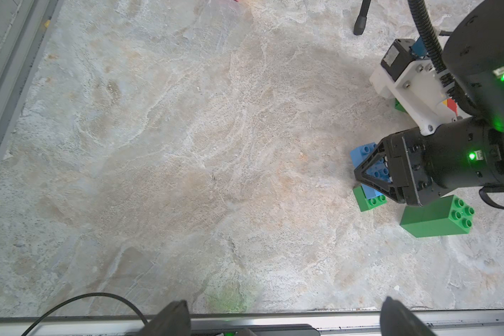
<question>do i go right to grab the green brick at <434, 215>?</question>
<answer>yep</answer>
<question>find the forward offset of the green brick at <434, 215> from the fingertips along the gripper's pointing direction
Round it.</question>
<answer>about 7 in</answer>
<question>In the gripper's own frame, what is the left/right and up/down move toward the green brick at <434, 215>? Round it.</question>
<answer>7 in right, 3 in down</answer>
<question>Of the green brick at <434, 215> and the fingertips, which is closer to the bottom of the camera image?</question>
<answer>the fingertips</answer>
